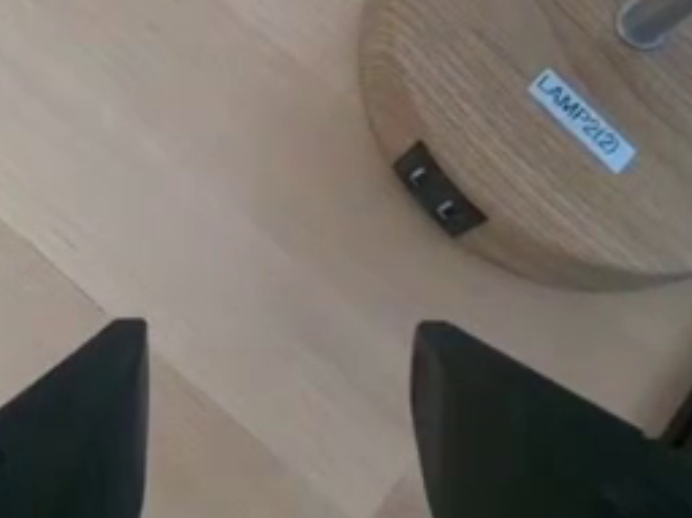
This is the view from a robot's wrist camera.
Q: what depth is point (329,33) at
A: From the lens, point (329,33) is about 271 millimetres away.
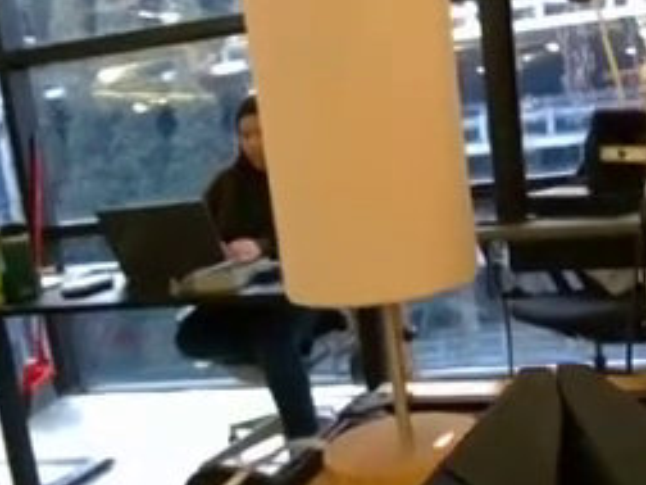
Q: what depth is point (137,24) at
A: From the lens, point (137,24) is about 3791 millimetres away.
